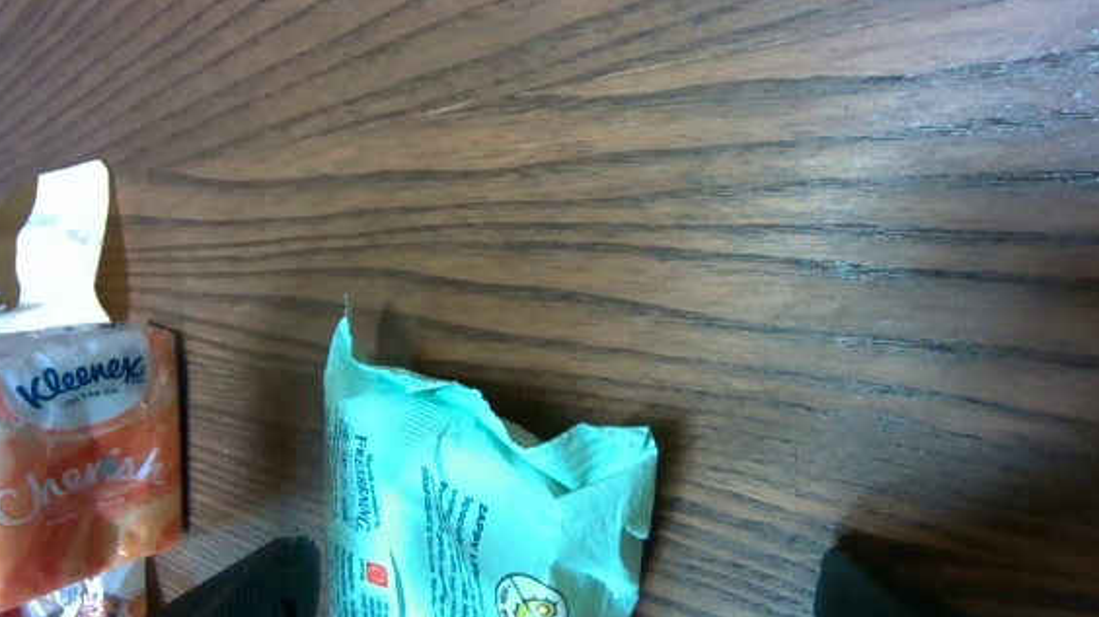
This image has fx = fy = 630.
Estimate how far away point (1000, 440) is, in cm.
8.3
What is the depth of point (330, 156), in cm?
14.8
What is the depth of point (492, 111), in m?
0.121
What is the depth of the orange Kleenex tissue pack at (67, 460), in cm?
18.9
